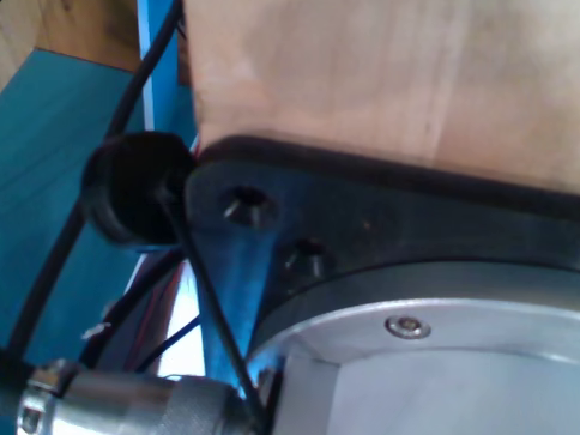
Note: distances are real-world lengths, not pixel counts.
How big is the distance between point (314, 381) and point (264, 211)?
0.036 meters

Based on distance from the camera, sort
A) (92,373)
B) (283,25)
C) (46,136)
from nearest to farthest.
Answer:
(283,25) → (92,373) → (46,136)

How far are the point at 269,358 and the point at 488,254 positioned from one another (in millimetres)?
53

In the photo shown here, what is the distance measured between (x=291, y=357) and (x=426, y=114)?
0.198ft

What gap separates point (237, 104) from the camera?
0.129 metres

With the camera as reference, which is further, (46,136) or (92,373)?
(46,136)

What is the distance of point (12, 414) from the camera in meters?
0.168

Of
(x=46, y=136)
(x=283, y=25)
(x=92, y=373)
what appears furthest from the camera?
(x=46, y=136)

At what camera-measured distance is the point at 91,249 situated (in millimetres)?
1109

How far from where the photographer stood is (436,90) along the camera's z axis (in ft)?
0.383

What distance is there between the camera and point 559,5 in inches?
3.99

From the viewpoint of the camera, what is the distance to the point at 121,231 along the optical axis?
148mm

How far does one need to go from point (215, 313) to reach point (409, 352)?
4.0 cm

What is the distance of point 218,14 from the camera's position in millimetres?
115

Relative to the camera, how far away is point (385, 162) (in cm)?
13.1

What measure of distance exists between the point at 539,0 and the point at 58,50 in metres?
1.320

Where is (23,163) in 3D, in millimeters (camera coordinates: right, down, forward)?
(-423, -86, 1159)

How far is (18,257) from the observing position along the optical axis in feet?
3.383

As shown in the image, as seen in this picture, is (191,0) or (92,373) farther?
(92,373)

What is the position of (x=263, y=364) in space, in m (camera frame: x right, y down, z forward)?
(-0.006, 0.032, 0.159)

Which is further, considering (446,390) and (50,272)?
(50,272)

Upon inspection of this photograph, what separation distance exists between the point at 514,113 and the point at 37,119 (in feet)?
3.977

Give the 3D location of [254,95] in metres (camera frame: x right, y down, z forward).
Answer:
(-0.006, -0.021, 0.127)
